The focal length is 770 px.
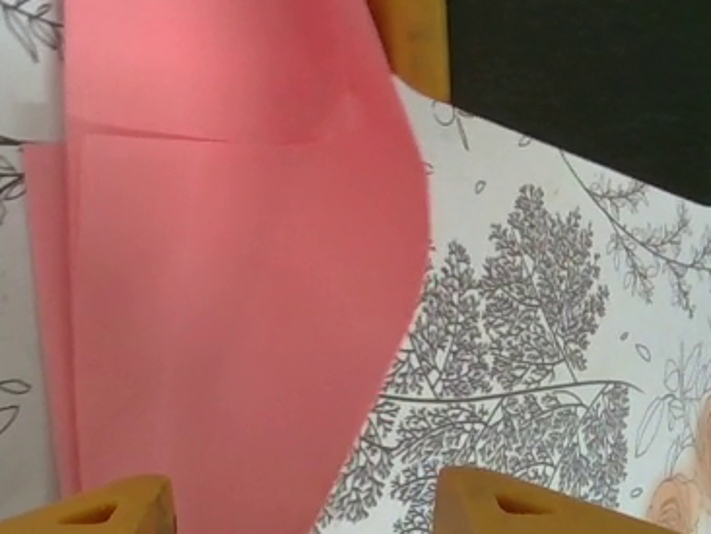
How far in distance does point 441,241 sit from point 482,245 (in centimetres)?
1.4

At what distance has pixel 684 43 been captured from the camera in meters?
0.079

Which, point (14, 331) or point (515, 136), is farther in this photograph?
point (515, 136)

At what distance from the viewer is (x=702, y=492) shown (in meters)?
0.241

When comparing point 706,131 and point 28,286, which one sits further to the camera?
point 28,286

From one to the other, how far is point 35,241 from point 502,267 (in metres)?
0.106

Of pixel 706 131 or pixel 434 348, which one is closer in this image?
pixel 706 131

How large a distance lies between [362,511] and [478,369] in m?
0.042

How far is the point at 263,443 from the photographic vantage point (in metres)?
0.125

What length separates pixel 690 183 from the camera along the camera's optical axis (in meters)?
0.085

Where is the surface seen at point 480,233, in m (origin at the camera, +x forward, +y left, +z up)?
(0.171, -0.027, 0.007)

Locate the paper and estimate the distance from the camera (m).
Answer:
[220, 243], 0.121 m

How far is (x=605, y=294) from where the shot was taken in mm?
206

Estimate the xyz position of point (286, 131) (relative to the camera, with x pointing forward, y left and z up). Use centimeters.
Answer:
(12.9, 1.2, 2.3)

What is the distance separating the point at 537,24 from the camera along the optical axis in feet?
0.284

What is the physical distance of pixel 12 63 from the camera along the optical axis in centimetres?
10.1

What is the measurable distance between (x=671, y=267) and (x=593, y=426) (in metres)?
0.060

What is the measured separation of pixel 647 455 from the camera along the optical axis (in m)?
0.218
